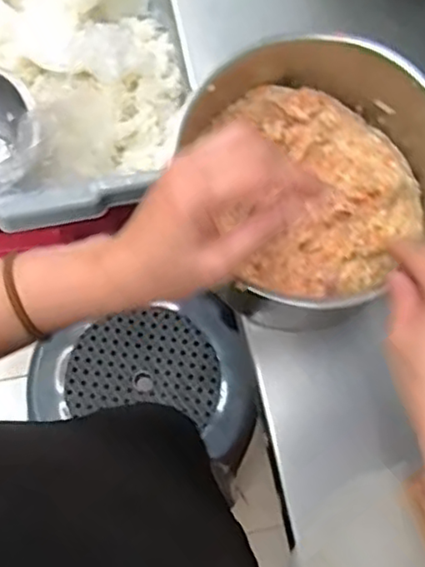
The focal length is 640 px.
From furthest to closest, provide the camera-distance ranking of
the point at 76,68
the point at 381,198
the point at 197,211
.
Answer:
the point at 76,68, the point at 381,198, the point at 197,211

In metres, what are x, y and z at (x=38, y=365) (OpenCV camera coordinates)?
(-0.238, 0.113, 0.874)

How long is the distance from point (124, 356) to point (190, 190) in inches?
23.12

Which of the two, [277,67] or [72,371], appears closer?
[277,67]

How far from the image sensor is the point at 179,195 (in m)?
0.332

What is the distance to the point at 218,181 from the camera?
32.2 centimetres

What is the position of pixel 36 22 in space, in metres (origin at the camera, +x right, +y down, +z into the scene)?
(-0.221, -0.326, 0.823)

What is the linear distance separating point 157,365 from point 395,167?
50.3 centimetres

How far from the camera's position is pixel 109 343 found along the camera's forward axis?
34.89 inches

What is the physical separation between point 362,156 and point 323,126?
0.039 metres

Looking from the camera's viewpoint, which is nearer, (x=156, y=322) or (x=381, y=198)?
(x=381, y=198)

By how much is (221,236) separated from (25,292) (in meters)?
0.112

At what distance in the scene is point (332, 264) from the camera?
1.580 ft

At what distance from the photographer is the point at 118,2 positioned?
2.806ft

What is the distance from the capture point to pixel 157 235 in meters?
0.339

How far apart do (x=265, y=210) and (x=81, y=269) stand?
0.108m

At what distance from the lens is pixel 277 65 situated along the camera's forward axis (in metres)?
0.485

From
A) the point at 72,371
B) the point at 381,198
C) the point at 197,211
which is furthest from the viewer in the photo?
the point at 72,371

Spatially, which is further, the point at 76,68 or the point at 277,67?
the point at 76,68

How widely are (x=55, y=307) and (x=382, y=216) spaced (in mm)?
246

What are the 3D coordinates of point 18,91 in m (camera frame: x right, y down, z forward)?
(-0.221, -0.219, 0.746)

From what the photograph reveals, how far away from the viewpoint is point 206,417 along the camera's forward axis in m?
0.872

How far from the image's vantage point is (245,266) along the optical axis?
1.563 feet
